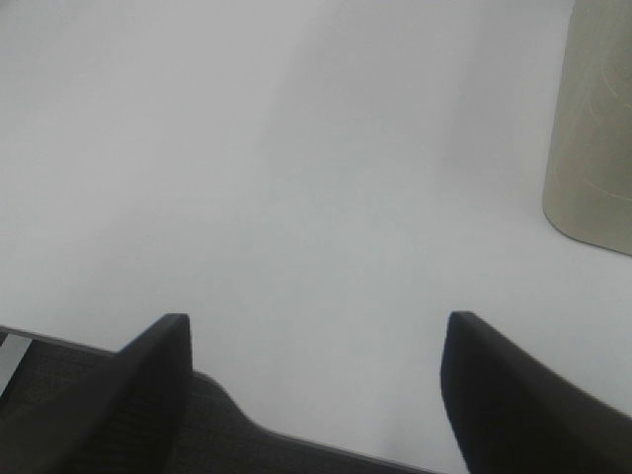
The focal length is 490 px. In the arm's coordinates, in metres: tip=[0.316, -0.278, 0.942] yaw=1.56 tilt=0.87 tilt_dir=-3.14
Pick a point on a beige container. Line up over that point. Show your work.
Beige container: pixel (592, 118)
Where the gripper would land: (311, 436)
Offset right in the image: about 0.164 m
Offset up in the image: about 0.163 m
Image right, in the arm's axes = (cos(yaw), sin(yaw)) = (cos(1.56), sin(1.56)) = (0.011, 1.000)
Image up, in the arm's axes = (-sin(yaw), cos(yaw)) = (-1.000, 0.011)
Move = offset right * image right + offset up * image up = 0.164 * (0.011, 1.000) + 0.163 * (-1.000, 0.011) = (-0.161, 0.166) m
New position = tip + move = (0.316, -0.278) + (-0.161, 0.166) = (0.155, -0.112) m
Length of the move = sqrt((-0.161)^2 + 0.166^2) = 0.231 m
Lined up already (within 0.02 m)? 0.231 >= 0.02, so no
